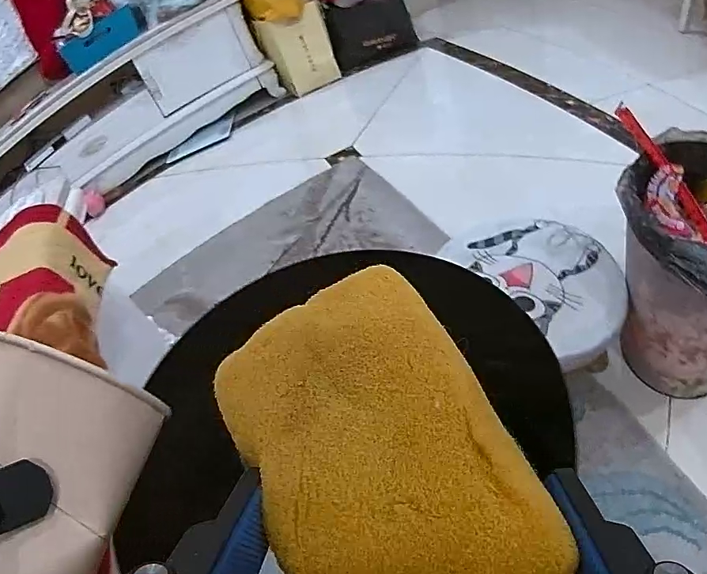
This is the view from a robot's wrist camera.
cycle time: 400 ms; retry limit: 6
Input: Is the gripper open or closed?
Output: Open, around the yellow cloth
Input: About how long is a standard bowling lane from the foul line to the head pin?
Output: About 18 metres (60 feet)
Input: Estimate the distance from the camera to the mustard-yellow sponge at pixel (388, 457). [metres]
Output: ~0.10 m
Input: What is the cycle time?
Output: The cycle time is 400 ms.
Input: Next: depth of the spot at pixel (398, 129) minus depth of the grey bin at pixel (697, 314). [metres]
Output: ~0.87 m
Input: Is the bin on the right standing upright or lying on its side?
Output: The bin is standing upright.
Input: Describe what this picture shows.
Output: A gripper holds a folded yellow cloth above a round black surface, with a cat-face stool, a lined bin, a white cabinet and a tiled floor around it.
